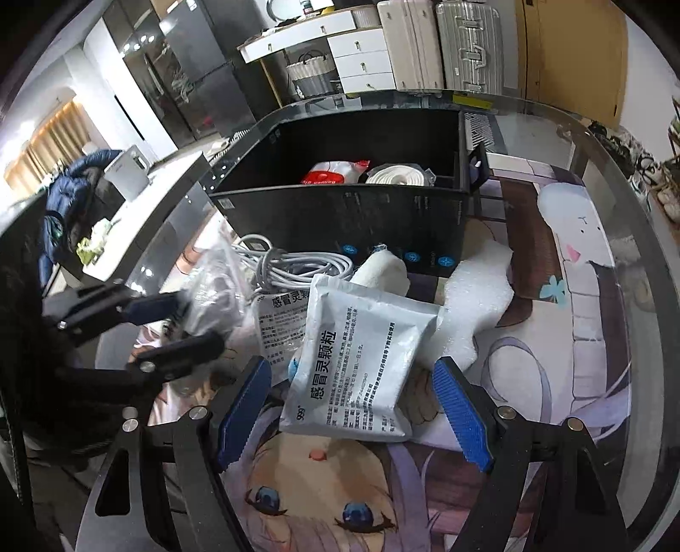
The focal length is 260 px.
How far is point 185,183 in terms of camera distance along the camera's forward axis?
2.334 ft

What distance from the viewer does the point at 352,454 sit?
0.126m

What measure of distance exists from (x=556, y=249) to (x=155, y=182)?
4.074ft

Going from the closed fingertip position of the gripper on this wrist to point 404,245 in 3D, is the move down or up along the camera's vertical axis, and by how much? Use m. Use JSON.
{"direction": "up", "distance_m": 0.066}

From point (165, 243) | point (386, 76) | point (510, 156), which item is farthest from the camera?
point (386, 76)

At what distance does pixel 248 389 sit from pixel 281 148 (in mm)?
224

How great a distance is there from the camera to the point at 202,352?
122 mm

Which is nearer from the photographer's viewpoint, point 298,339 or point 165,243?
point 298,339

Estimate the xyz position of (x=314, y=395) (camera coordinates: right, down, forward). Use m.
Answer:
(-0.018, 0.050, 0.121)

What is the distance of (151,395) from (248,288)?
0.076m

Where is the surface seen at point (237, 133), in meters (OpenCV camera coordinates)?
(-0.950, -1.336, 1.712)

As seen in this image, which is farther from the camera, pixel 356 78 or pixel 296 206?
pixel 356 78

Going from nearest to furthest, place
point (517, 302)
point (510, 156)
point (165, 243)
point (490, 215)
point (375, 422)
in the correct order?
point (375, 422) → point (517, 302) → point (490, 215) → point (510, 156) → point (165, 243)

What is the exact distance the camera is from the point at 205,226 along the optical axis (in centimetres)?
27.8

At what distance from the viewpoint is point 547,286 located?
146mm

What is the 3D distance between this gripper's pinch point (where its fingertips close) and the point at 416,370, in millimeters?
39

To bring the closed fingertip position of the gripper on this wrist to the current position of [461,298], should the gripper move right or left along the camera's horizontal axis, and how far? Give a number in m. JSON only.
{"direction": "right", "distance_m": 0.058}

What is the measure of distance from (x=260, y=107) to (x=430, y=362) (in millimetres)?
2206

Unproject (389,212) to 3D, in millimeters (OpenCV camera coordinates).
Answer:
(20, -44, 134)

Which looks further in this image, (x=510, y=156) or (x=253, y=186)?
(x=510, y=156)

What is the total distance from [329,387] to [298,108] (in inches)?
24.18

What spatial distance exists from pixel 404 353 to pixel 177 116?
2.947m

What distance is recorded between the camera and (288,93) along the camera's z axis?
1586mm

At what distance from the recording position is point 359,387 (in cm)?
12.1

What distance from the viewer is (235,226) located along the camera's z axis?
0.628 feet

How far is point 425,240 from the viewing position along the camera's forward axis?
0.144m

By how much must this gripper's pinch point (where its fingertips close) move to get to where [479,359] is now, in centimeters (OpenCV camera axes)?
(7.3, 0.1, 0.7)
